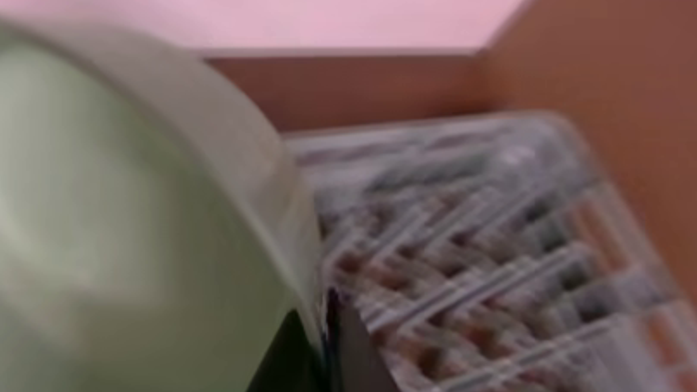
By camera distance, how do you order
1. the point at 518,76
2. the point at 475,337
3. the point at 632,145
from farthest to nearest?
the point at 518,76 → the point at 632,145 → the point at 475,337

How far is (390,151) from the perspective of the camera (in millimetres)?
400

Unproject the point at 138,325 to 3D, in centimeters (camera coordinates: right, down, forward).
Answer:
(-5.6, 3.4, 14.8)

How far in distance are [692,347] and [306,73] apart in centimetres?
37.0

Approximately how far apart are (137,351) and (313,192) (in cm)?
25.8

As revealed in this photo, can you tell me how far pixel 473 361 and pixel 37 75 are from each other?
37.0 cm

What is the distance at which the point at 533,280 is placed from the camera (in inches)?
18.96

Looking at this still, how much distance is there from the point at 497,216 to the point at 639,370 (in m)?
0.15

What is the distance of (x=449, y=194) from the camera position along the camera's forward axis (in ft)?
1.60

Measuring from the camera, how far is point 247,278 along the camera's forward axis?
13.7 centimetres

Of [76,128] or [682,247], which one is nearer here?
[76,128]

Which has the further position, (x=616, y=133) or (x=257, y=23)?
(x=616, y=133)

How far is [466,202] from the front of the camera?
49.1cm

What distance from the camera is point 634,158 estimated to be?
50.5 cm

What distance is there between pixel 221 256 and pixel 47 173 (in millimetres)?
48

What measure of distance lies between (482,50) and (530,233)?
240 millimetres

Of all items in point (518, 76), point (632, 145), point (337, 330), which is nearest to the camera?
point (337, 330)

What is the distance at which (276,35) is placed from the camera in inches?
19.37

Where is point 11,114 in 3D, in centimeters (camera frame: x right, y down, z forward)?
(-8.0, -1.9, 12.6)

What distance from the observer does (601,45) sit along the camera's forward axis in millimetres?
517

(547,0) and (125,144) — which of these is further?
(547,0)

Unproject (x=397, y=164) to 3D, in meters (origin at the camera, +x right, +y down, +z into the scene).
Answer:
(0.036, -0.024, 0.423)

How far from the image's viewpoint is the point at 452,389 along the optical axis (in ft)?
1.33
